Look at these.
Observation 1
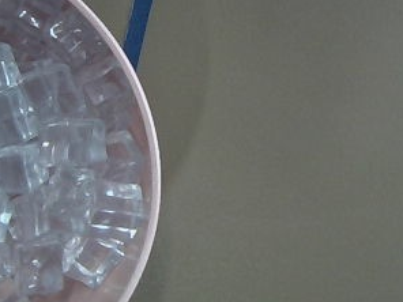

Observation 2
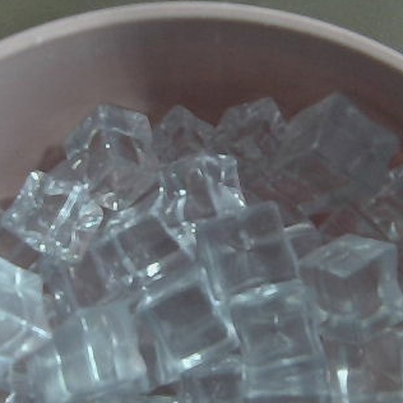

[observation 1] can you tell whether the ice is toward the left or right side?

left

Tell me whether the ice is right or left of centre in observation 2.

right

